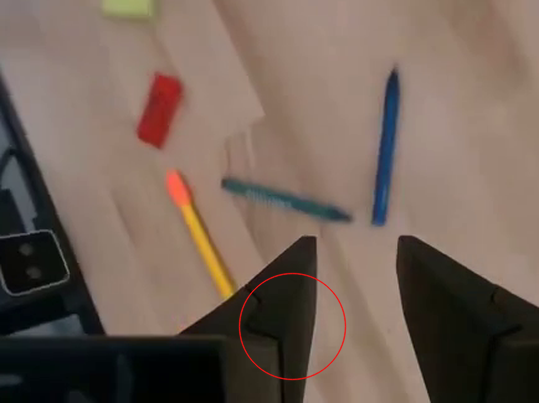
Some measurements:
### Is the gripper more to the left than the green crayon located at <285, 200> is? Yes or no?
No.

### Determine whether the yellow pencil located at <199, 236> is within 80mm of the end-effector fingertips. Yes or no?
No.

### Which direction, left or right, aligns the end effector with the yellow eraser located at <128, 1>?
left

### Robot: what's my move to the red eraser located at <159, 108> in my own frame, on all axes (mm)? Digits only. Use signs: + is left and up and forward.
(124, 7, 179)

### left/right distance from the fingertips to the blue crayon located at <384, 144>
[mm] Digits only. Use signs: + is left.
-23

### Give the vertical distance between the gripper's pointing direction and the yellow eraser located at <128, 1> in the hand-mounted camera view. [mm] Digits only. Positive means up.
76

